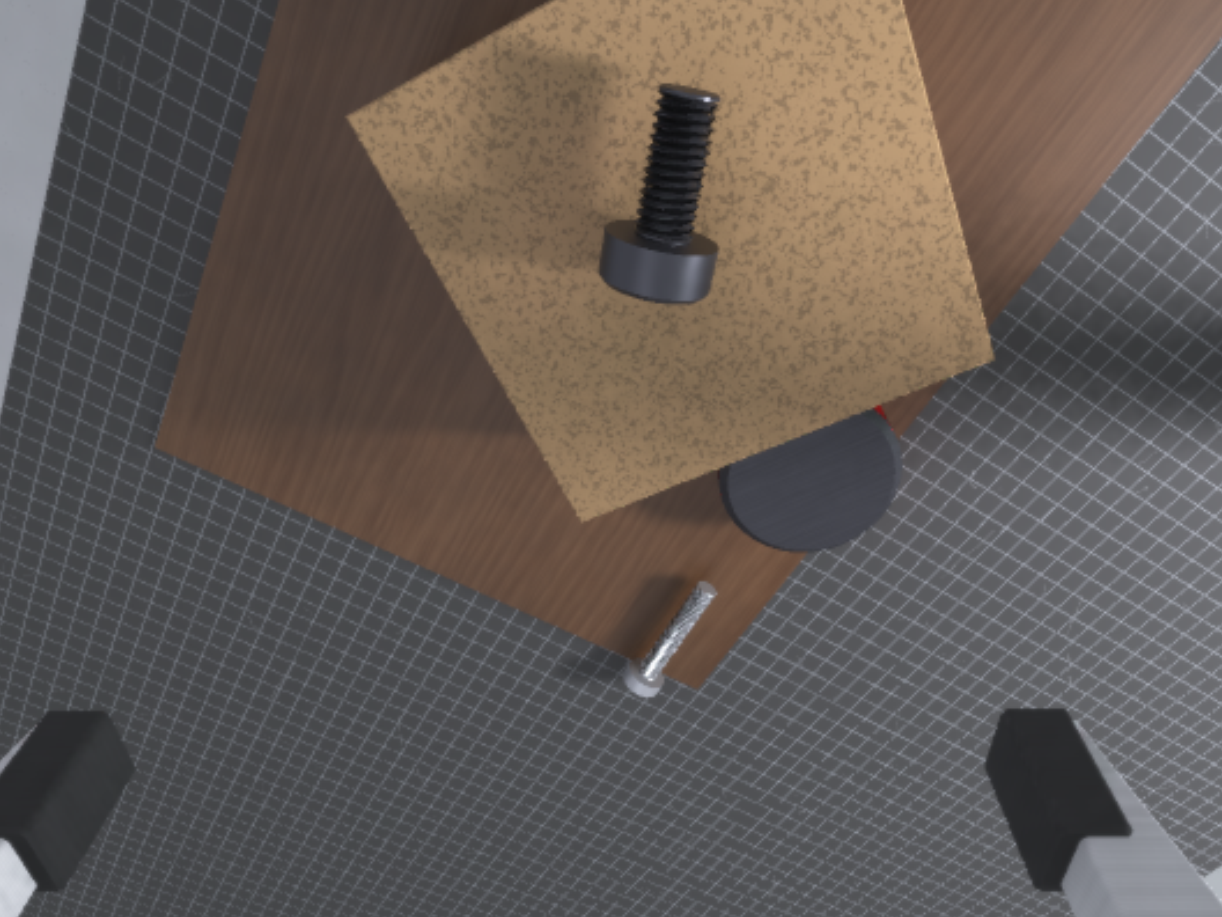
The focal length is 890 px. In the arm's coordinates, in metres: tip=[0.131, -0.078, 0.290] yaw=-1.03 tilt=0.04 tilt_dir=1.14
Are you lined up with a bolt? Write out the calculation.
Bolt: at (667, 209)
Where the gripper would land: (623, 252)
Offset right in the picture: about 0.014 m
Offset up in the picture: about 0.011 m
Picture right, in the arm's axes = (cos(yaw), sin(yaw)) = (cos(-1.03), sin(-1.03)) = (0.515, -0.857)
Picture up, in the arm's axes = (-sin(yaw), cos(yaw)) = (0.857, 0.515)
Move = offset right * picture right + offset up * picture up = 0.014 * (0.515, -0.857) + 0.011 * (0.857, 0.515) = (0.017, -0.006) m
Target = tip + move = (0.131, -0.078) + (0.017, -0.006) = (0.148, -0.084) m
Length of the move = sqrt(0.017^2 + (-0.006)^2) = 0.018 m
Lined up (within 0.02 m)? 0.018 < 0.02, so yes
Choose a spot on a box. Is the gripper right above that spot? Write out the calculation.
Box: at (781, 202)
Where the gripper would land: (623, 252)
Offset right in the picture: about 0.053 m
Offset up in the picture: about 0.008 m
Picture right, in the arm's axes = (cos(yaw), sin(yaw)) = (cos(-1.03), sin(-1.03)) = (0.515, -0.857)
Picture up, in the arm's axes = (-sin(yaw), cos(yaw)) = (0.857, 0.515)
Move = offset right * picture right + offset up * picture up = 0.053 * (0.515, -0.857) + 0.008 * (0.857, 0.515) = (0.034, -0.041) m
Target = tip + move = (0.131, -0.078) + (0.034, -0.041) = (0.165, -0.119) m
Length of the move = sqrt(0.034^2 + (-0.041)^2) = 0.053 m
Lined up (within 0.02 m)? 0.053 >= 0.02, so no
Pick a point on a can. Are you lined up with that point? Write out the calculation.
Can: at (815, 485)
Where the gripper would land: (623, 252)
Offset right in the picture: about 0.084 m
Offset up in the picture: about -0.128 m
Picture right, in the arm's axes = (cos(yaw), sin(yaw)) = (cos(-1.03), sin(-1.03)) = (0.515, -0.857)
Picture up, in the arm's axes = (-sin(yaw), cos(yaw)) = (0.857, 0.515)
Move = offset right * picture right + offset up * picture up = 0.084 * (0.515, -0.857) + (-0.128) * (0.857, 0.515) = (-0.066, -0.138) m
Target = tip + move = (0.131, -0.078) + (-0.066, -0.138) = (0.065, -0.216) m
Length of the move = sqrt((-0.066)^2 + (-0.138)^2) = 0.153 m
Lined up (within 0.02 m)? 0.153 >= 0.02, so no
